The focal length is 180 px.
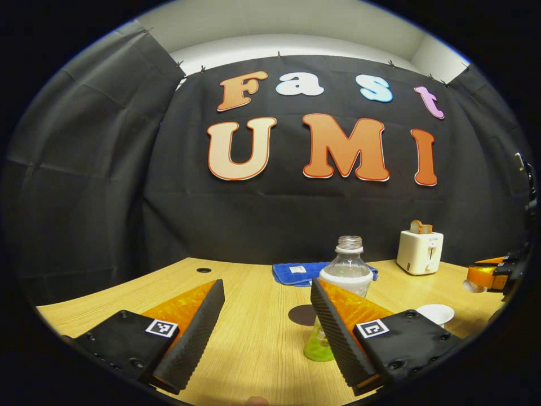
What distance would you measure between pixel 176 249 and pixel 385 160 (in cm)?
104.2

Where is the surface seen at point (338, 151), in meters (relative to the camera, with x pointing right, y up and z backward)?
(0.280, 0.239, -0.680)

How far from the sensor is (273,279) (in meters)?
0.551

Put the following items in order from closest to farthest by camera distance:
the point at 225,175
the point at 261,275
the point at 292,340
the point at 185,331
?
1. the point at 185,331
2. the point at 292,340
3. the point at 261,275
4. the point at 225,175

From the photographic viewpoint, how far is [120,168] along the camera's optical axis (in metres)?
0.554

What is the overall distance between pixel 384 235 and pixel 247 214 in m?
0.597

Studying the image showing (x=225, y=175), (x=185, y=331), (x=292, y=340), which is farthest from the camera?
(x=225, y=175)

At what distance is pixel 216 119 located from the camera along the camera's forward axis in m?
0.776

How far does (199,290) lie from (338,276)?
134 mm

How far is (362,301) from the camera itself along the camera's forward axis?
3.81 inches

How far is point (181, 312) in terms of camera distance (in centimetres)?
8.0

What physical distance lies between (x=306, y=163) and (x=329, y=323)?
2.205 feet

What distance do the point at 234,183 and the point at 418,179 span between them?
32.51 inches

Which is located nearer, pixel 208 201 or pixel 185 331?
pixel 185 331

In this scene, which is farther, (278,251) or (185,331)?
(278,251)

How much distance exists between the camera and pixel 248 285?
1.635 feet

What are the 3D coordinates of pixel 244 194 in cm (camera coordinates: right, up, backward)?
(-10.3, 4.0, -71.7)

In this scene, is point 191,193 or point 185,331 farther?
point 191,193

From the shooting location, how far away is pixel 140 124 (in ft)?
2.050

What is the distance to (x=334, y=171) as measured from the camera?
68.2 centimetres

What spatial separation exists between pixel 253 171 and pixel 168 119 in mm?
617

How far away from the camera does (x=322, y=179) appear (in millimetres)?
684

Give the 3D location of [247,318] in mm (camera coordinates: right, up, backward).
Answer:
(-48, -279, -309)
